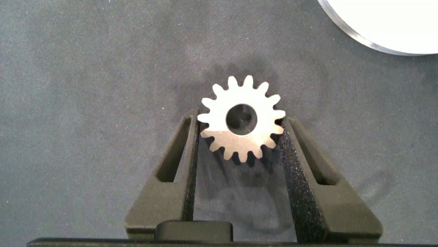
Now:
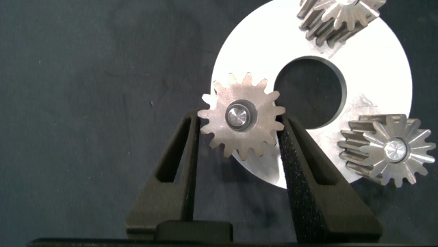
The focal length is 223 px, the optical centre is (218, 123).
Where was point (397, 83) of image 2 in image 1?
out of view
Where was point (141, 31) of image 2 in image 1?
out of view
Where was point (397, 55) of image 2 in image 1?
out of view
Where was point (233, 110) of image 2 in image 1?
moved
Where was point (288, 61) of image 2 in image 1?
out of view
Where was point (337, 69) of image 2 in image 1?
out of view
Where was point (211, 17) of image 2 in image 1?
out of view
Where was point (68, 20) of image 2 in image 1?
out of view
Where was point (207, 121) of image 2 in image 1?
on the gripper
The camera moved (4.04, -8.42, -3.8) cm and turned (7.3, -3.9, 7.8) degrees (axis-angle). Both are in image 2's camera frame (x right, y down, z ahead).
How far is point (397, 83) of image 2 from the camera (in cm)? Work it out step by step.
In image 1: out of view, so can't triangulate
Depth ~ 15.3 cm
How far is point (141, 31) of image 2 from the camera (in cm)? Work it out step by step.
In image 1: out of view, so can't triangulate
Depth ~ 16.3 cm
